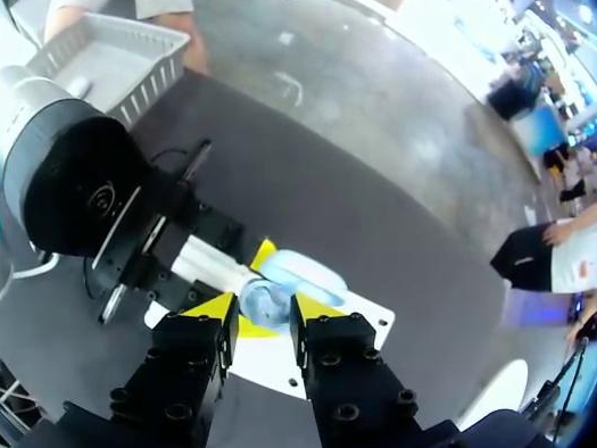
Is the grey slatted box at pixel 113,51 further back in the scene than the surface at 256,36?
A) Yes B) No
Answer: B
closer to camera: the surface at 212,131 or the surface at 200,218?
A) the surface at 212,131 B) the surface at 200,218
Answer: B
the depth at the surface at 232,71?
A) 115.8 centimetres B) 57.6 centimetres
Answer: A
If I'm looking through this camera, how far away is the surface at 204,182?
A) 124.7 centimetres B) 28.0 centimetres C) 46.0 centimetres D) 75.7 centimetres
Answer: B
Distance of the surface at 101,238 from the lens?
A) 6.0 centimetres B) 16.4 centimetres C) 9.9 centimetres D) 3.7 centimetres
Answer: C
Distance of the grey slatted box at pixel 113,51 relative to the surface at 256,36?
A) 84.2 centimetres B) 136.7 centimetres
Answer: B
